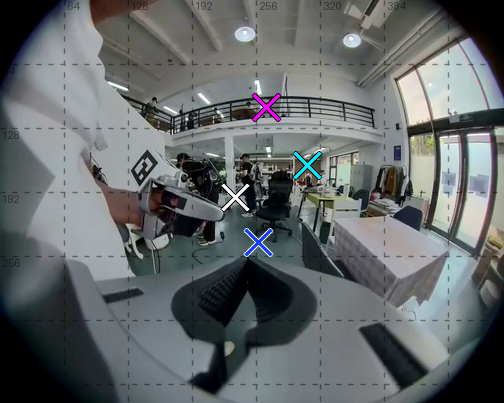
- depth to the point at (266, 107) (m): 3.6
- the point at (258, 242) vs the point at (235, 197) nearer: point at (258, 242)
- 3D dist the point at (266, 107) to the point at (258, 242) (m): 4.3
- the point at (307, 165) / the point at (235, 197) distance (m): 4.1
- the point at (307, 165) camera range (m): 5.6
